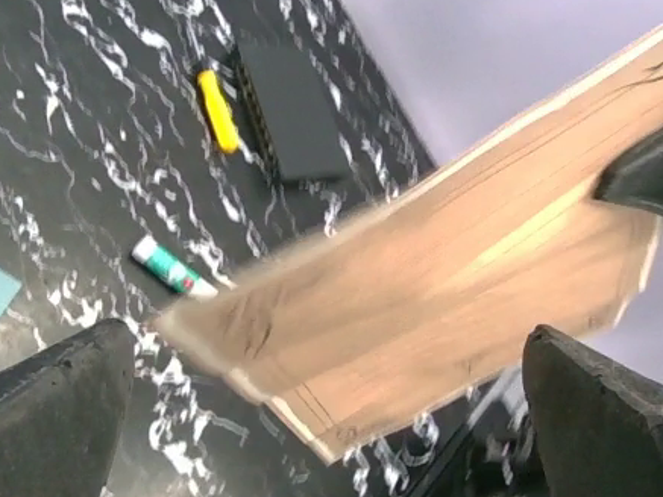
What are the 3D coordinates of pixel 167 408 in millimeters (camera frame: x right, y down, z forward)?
(-134, 131, 539)

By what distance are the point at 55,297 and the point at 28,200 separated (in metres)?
0.082

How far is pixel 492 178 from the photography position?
0.595ft

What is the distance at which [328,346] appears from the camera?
212 mm

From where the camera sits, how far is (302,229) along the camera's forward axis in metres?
0.702

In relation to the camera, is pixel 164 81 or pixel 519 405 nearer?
pixel 164 81

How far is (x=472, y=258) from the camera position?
0.698ft

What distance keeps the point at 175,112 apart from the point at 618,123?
51.8 centimetres

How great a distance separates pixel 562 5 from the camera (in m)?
0.757

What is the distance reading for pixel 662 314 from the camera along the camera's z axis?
0.846 m

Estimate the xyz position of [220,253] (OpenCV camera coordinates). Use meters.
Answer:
(-0.104, 0.005, 0.623)

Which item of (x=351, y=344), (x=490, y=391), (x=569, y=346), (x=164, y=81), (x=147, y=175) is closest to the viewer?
(x=569, y=346)

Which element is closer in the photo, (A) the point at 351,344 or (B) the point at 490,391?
(A) the point at 351,344

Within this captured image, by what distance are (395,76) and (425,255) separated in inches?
29.32

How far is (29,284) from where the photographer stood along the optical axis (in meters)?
0.501

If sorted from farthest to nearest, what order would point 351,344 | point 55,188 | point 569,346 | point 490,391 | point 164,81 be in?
point 490,391, point 164,81, point 55,188, point 351,344, point 569,346

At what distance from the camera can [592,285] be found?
285 millimetres

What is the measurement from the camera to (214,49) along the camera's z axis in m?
0.705

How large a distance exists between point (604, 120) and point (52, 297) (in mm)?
442

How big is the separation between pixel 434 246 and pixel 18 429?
0.126 metres

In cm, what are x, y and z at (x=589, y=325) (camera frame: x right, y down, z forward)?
(12.5, 3.7, 31.6)

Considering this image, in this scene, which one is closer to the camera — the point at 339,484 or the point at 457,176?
the point at 457,176

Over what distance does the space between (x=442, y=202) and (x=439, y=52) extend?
0.749 m
